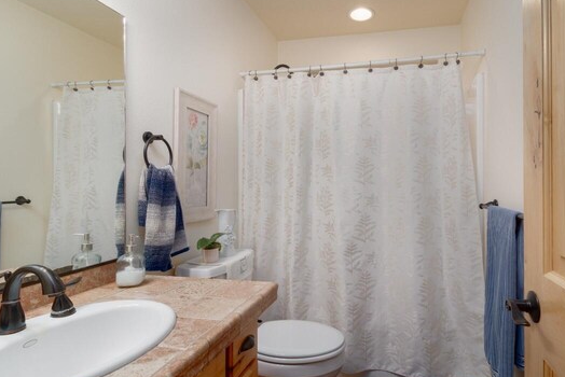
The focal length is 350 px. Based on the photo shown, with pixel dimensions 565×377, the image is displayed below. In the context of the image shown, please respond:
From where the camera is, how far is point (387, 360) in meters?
2.00

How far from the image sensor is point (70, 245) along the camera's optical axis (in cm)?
117

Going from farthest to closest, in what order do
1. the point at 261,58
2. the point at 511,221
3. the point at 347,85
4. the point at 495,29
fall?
1. the point at 261,58
2. the point at 347,85
3. the point at 495,29
4. the point at 511,221

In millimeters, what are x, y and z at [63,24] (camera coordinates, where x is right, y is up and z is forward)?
(-680, 512, 1122)

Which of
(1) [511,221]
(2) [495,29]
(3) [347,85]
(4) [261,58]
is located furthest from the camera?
(4) [261,58]

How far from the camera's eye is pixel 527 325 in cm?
77

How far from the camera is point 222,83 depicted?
213 cm

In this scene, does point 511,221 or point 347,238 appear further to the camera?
point 347,238

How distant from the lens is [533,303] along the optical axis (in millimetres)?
778

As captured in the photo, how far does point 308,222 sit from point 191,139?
84 centimetres

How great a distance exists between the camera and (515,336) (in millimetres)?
1179

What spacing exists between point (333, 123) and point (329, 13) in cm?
100

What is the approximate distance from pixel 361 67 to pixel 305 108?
407 millimetres

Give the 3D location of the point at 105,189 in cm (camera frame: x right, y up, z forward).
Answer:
(-64, 0, 130)

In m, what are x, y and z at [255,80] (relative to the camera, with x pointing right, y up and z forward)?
(-0.17, 0.69, 2.21)

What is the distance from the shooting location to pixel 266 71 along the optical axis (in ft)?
7.06

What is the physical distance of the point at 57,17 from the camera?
111 cm

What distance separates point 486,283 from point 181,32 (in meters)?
1.83

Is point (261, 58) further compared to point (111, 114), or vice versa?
point (261, 58)

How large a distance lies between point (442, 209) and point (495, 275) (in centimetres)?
56

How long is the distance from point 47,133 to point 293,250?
1.40 meters

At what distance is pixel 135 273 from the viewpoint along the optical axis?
3.99 feet
